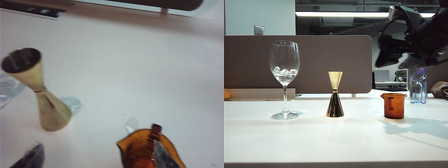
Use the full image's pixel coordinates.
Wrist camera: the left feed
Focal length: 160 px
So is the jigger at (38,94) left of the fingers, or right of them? I'm going with left.
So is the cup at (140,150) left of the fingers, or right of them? I'm going with right.
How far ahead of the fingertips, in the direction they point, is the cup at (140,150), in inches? Roughly 2.3 in ahead of the tips.
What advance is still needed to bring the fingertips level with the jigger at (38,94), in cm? Roughly 11.3 cm.
